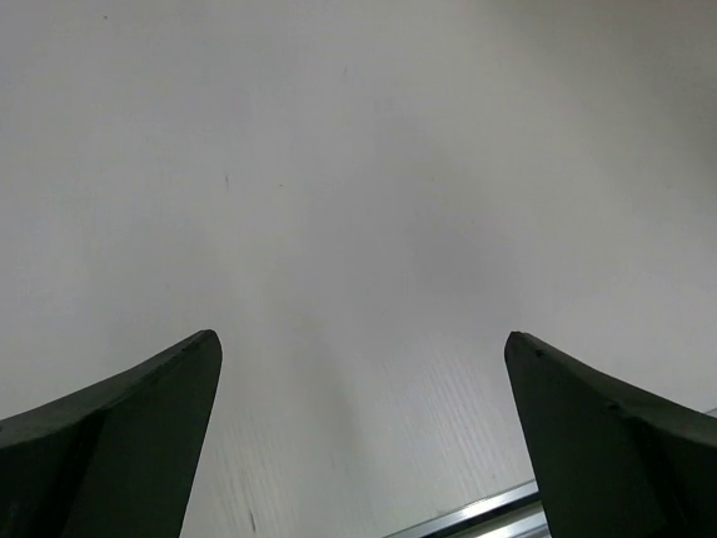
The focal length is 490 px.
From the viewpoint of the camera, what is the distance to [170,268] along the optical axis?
408 mm

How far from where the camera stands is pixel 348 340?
39.5cm

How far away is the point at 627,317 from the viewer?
1.327ft

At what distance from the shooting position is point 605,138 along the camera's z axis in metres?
0.449

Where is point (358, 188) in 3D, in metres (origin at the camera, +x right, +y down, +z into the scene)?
(0.000, -0.070, 0.430)

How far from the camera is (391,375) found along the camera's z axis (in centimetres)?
38.8

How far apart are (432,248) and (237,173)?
182mm

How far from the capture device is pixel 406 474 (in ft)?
1.212

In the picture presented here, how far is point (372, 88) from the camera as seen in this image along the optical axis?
457 millimetres

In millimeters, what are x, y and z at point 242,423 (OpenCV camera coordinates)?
(-90, 120, 377)

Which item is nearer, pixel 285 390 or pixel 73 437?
pixel 73 437

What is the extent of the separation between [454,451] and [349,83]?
1.103 ft

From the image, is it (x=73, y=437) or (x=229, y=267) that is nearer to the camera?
(x=73, y=437)

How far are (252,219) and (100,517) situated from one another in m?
0.351

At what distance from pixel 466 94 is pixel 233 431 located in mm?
359

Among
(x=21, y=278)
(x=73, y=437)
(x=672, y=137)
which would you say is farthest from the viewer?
(x=672, y=137)

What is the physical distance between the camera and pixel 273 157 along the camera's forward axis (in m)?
0.436

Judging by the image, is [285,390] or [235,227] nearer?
[285,390]

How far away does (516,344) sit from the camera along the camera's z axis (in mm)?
143

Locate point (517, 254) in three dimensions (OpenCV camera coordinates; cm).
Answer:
(13.7, -1.2, 41.7)

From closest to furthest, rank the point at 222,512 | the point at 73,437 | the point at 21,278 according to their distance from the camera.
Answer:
1. the point at 73,437
2. the point at 222,512
3. the point at 21,278

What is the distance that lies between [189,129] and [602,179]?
0.376 meters

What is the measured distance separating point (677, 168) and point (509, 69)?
181 millimetres
